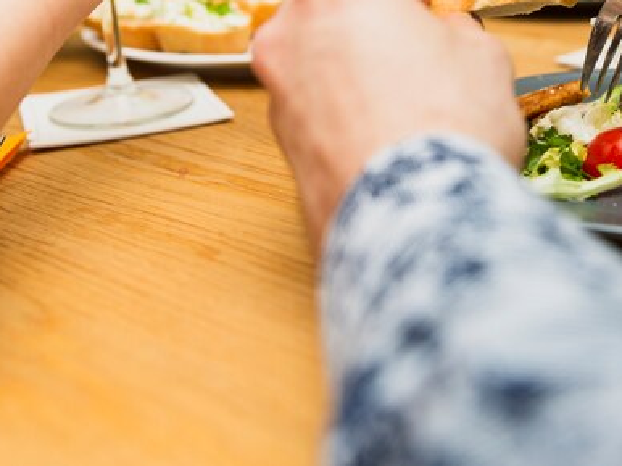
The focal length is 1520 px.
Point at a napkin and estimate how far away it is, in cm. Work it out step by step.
Pixel: (107, 134)
Edge pixels: (24, 126), (226, 105)
Apparent span = sqrt((226 - 24)^2 + (126 - 105)^2) = 203 px
Actual span: about 11.6 cm
Depth = focal length * actual span / apparent span = 1520 * 11.6 / 203 = 86.9 cm
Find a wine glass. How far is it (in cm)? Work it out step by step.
Pixel: (121, 92)
Edge pixels: (49, 112), (187, 87)
Apparent span = sqrt((187 - 49)^2 + (112 - 87)^2) = 140 px
Actual span: about 8.2 cm
Depth = focal length * actual span / apparent span = 1520 * 8.2 / 140 = 89.0 cm
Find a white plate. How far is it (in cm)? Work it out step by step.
Pixel: (173, 57)
Edge pixels: (84, 42), (248, 65)
Apparent span = sqrt((248 - 84)^2 + (65 - 42)^2) = 166 px
Actual span: about 10.3 cm
Depth = focal length * actual span / apparent span = 1520 * 10.3 / 166 = 94.3 cm
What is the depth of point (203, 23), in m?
0.996
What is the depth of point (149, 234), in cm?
70.3
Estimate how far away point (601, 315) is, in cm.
48.7
